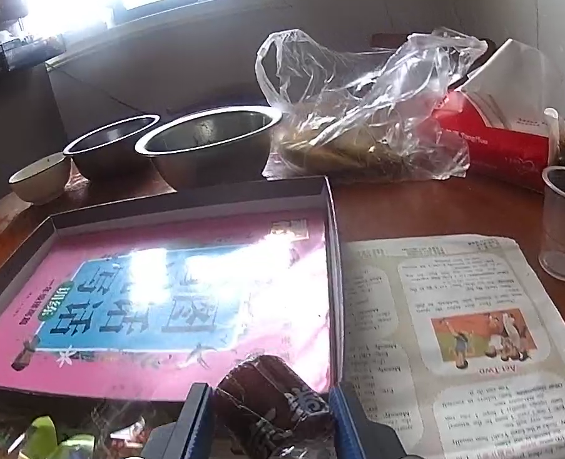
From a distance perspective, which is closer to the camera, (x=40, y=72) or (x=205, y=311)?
(x=205, y=311)

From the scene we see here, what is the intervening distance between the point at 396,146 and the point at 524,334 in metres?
0.219

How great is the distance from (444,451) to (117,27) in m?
1.492

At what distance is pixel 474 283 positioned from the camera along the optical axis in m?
0.249

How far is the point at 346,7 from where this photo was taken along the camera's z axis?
117.5 cm

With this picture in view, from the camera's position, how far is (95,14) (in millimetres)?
1173

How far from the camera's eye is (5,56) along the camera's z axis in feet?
2.519

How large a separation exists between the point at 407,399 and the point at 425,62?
0.256 metres

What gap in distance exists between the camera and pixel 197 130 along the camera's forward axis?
500 mm

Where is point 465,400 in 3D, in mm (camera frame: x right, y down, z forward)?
(100, 88, 175)

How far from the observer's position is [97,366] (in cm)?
21.5

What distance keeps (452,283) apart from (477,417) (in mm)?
110

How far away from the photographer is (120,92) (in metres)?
1.287

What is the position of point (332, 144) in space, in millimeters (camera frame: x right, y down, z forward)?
(53, -92, 406)

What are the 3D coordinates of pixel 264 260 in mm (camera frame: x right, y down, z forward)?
(-14, 23, 294)

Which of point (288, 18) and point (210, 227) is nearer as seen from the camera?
point (210, 227)

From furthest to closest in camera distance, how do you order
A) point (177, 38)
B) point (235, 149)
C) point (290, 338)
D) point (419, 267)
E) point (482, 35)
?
point (177, 38), point (482, 35), point (235, 149), point (419, 267), point (290, 338)

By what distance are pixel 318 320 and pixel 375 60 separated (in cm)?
30.0

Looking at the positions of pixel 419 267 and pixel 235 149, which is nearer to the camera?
pixel 419 267

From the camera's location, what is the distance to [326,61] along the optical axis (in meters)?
0.397

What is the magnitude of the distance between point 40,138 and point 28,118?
3.70 inches

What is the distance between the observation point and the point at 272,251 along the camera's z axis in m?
0.303

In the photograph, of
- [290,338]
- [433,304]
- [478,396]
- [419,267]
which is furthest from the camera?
[419,267]
